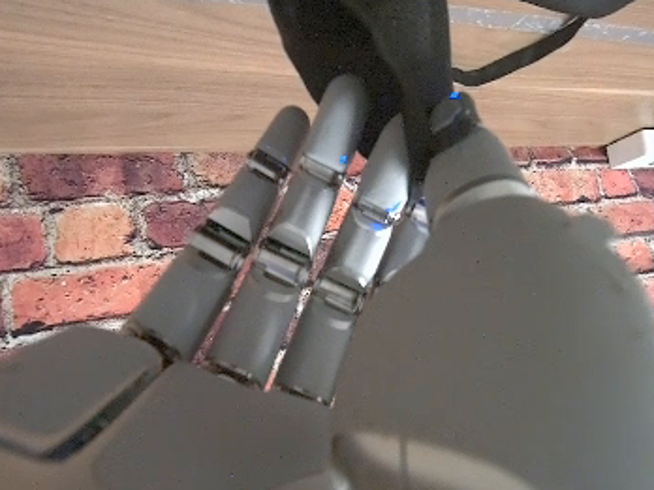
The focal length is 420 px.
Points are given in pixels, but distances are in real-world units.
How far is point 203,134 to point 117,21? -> It's about 181 mm.
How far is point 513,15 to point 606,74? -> It's about 227 mm.
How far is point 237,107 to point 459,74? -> It's about 238 mm.
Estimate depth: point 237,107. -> It's about 459 mm away.
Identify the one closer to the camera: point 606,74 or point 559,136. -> Point 606,74 is the nearer one.
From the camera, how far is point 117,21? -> Roughly 324 mm.
